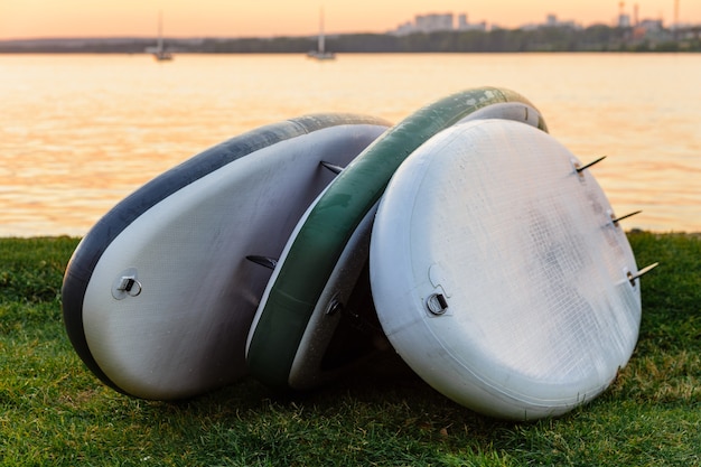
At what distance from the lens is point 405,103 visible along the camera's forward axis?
108 feet

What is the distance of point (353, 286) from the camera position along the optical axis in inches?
151

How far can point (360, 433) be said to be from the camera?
3617mm

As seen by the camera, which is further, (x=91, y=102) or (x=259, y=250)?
(x=91, y=102)

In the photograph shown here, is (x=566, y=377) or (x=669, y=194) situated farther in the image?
(x=669, y=194)

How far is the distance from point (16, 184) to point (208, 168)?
953 centimetres

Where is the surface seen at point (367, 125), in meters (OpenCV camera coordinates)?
(0.08, -0.51, 4.82)

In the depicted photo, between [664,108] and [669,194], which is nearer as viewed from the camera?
[669,194]

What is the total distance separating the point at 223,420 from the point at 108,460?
483 mm

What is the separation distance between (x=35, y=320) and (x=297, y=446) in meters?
2.62

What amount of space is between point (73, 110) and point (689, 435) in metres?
25.9

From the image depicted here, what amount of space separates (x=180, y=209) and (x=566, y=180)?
177 centimetres

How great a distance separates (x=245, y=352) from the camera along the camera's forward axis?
397cm

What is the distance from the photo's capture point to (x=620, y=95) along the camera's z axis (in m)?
36.2

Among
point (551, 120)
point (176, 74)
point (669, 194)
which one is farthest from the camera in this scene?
point (176, 74)

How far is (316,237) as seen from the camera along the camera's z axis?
3.66 meters

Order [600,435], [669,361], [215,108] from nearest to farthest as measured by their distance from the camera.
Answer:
[600,435]
[669,361]
[215,108]

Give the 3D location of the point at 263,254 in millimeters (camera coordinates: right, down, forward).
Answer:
(-360, 88, 4234)

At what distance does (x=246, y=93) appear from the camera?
4000 cm

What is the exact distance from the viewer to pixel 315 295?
3672mm

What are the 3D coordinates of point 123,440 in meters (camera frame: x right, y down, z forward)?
(-0.83, 0.76, 3.74)

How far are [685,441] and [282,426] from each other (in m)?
1.41

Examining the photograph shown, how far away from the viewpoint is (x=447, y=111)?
4.41 metres
